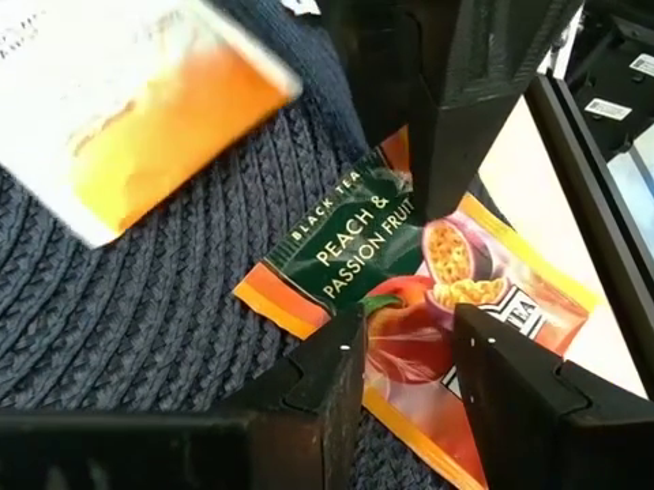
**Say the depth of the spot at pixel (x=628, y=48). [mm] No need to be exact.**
323

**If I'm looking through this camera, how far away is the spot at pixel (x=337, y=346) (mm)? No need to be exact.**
80

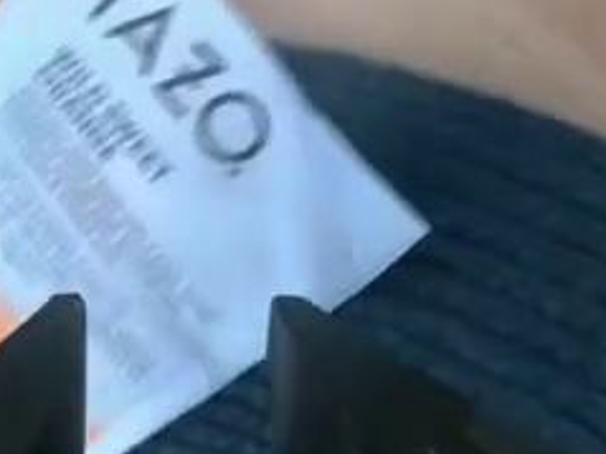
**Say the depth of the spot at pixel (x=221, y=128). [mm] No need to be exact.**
121

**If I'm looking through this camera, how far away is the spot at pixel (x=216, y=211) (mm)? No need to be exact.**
123

